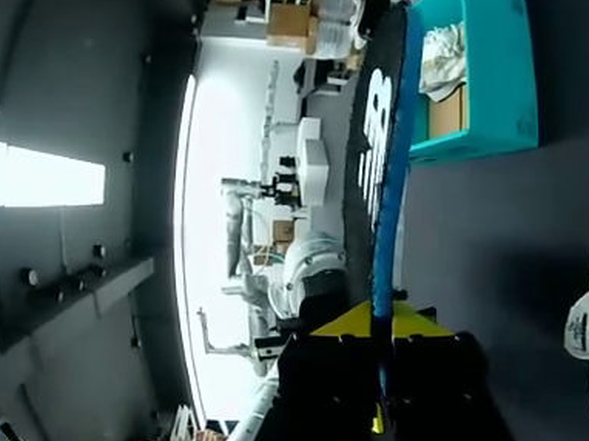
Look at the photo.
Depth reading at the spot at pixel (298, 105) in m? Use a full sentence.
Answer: The spot at pixel (298, 105) sits 4.56 meters from the camera.
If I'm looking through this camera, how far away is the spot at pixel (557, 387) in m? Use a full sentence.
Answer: The camera is separated from the spot at pixel (557, 387) by 0.30 meters.
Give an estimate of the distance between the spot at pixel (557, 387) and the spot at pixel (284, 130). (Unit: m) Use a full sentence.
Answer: A string stretched from the spot at pixel (557, 387) to the spot at pixel (284, 130) would measure 4.17 meters.
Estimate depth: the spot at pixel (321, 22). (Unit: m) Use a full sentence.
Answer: The camera is separated from the spot at pixel (321, 22) by 2.39 meters.
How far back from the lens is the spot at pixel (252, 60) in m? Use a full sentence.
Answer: From where the picture was taken, the spot at pixel (252, 60) is about 4.50 meters away.
